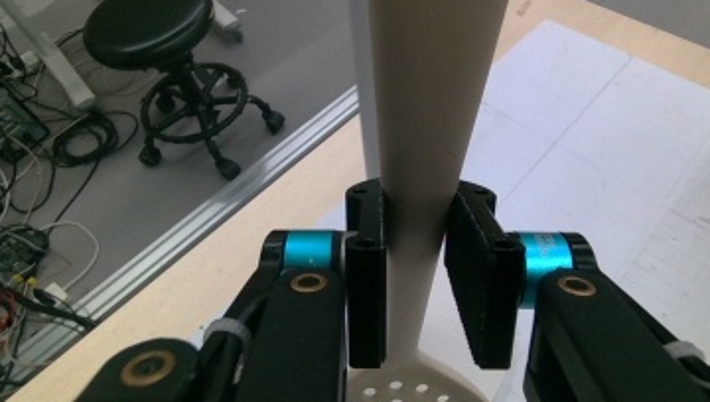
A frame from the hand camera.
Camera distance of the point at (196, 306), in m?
0.427 m.
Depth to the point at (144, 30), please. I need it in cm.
101.5 cm.
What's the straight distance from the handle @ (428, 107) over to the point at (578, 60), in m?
0.572 m.
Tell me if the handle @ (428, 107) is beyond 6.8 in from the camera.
No.
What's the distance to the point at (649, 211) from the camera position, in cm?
42.2 cm.
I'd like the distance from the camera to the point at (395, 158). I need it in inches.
3.5 in.
